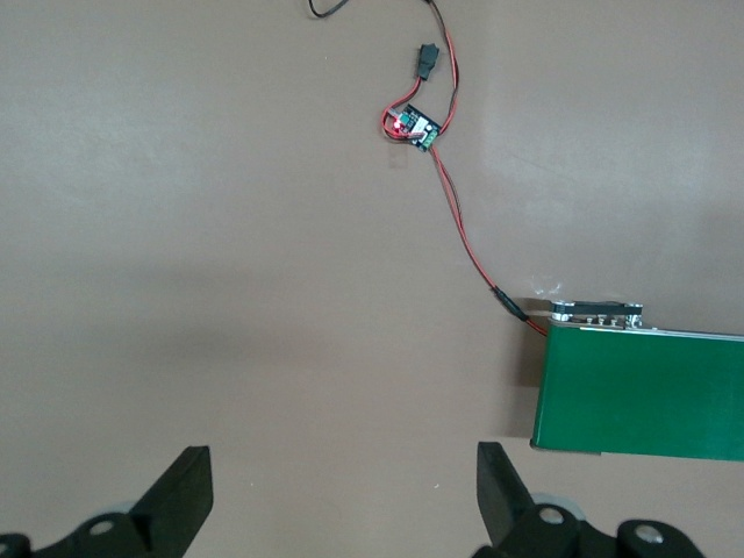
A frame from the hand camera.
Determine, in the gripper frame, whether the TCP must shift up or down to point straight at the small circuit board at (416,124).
up
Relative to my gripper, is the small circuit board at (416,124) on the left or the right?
right
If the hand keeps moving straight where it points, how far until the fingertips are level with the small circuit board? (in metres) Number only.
0.38
